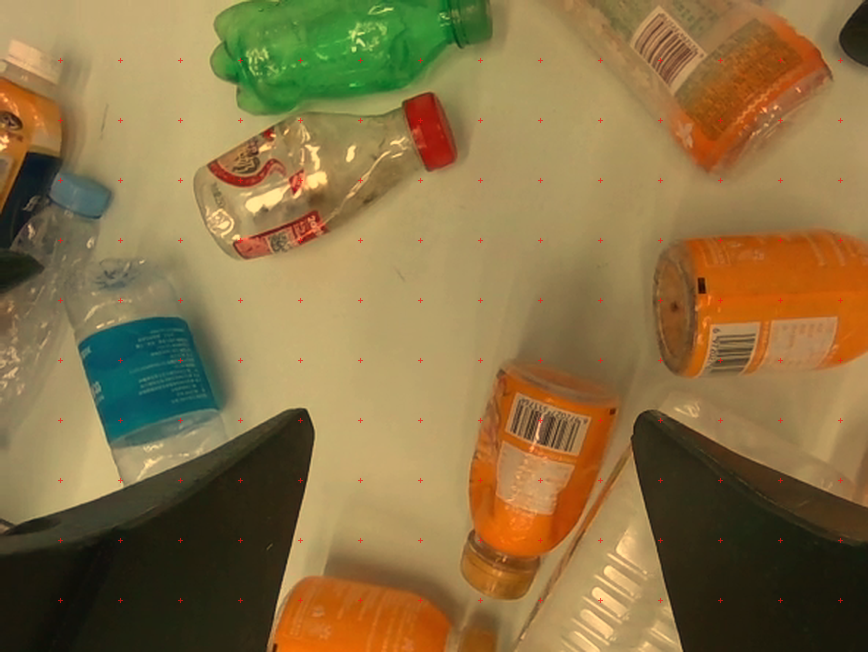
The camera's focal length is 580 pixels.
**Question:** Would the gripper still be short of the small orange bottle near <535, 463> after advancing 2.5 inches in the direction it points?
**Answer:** no

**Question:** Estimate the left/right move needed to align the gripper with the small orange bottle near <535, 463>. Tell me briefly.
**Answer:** That's 1.1 inches right.

